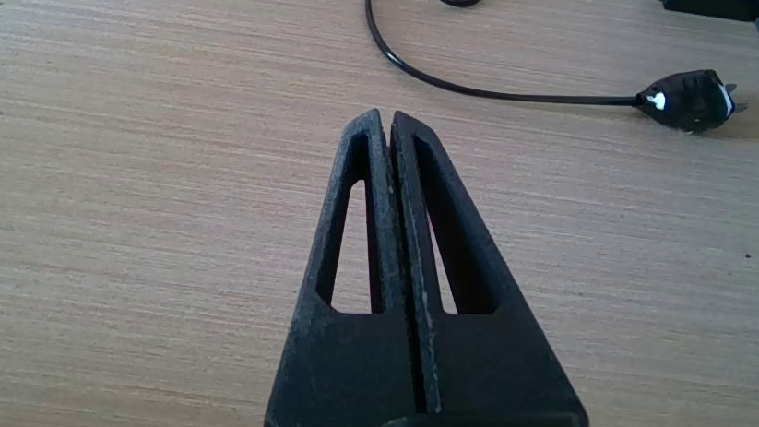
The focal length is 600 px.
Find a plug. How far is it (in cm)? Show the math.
Pixel: (685, 101)
Endpoints: (640, 109), (730, 96)
Apparent span = √((730 - 640)² + (109 - 96)²) = 91 px
Physical span ≈ 4.6 cm
Distance = focal length · physical span / apparent span = 600 · 4.6 / 91 = 30.3 cm
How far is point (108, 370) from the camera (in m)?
0.218
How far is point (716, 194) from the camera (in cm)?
29.7
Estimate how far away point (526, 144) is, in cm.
30.0
